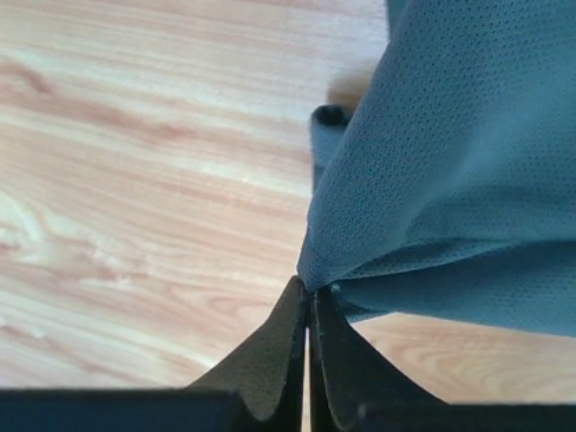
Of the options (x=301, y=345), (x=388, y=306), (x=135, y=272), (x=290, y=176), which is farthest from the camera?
(x=135, y=272)

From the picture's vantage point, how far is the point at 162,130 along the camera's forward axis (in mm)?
194

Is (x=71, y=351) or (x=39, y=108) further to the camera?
(x=71, y=351)

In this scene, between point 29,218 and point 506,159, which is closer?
point 506,159

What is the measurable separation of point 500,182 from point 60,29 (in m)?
0.151

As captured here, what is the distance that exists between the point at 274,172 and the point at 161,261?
0.079m

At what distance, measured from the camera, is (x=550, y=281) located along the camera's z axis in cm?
15.3

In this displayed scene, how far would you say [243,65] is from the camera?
167mm

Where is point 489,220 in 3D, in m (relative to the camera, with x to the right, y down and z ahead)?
(0.058, 0.001, 0.153)

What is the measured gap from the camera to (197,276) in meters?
0.235

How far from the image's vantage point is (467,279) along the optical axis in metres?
0.158

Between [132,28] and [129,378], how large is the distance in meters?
0.207

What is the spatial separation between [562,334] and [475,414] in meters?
0.158

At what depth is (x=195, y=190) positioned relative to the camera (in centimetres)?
20.5

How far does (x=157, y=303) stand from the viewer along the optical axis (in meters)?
0.257

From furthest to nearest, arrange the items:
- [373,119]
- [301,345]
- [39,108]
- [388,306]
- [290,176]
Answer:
1. [39,108]
2. [290,176]
3. [388,306]
4. [373,119]
5. [301,345]

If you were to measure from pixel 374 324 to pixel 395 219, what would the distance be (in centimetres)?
8.0

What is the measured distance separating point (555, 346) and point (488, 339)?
23 mm

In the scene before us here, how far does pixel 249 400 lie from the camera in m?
0.071

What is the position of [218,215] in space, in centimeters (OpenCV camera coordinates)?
(-2.7, 0.0, 20.9)

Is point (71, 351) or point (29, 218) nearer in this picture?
point (29, 218)

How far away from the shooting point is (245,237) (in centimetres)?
21.0

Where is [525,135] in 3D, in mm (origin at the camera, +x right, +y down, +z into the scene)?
(63, -21, 140)
